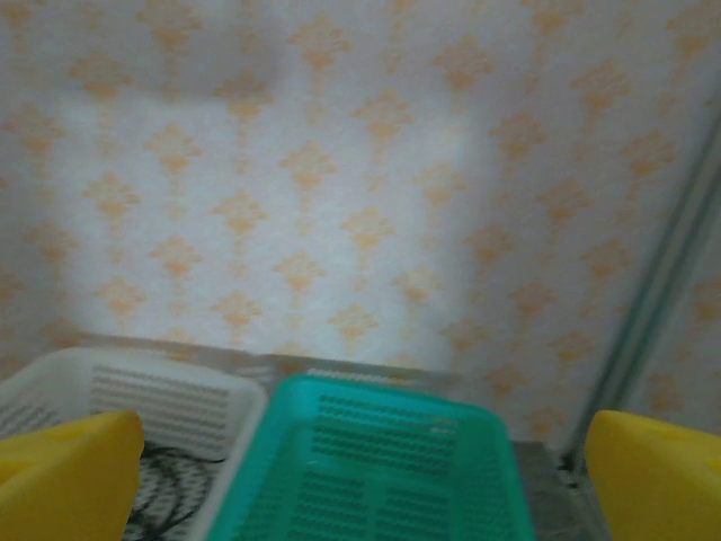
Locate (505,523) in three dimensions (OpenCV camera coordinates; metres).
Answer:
(0.129, 0.235, 0.400)

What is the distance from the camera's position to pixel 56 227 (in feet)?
1.619

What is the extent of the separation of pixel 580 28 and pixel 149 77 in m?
0.425

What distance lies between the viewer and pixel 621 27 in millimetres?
421

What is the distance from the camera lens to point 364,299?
53.8 centimetres

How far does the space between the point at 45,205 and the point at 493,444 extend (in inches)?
21.99

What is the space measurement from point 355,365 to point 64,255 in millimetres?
372

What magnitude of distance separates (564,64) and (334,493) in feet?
1.711

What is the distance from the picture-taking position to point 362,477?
525 mm

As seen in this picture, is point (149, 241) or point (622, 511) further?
point (149, 241)

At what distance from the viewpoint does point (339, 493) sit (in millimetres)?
503

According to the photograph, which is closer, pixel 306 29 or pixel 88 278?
pixel 306 29

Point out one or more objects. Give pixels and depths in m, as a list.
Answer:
- teal basket (383, 393): 0.518 m

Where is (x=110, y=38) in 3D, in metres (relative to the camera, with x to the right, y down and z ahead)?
(-0.244, -0.219, 0.419)

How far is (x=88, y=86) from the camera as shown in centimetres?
43.6

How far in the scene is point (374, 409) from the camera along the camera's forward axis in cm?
52.1

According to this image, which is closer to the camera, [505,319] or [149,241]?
[149,241]

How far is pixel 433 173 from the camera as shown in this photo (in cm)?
47.7
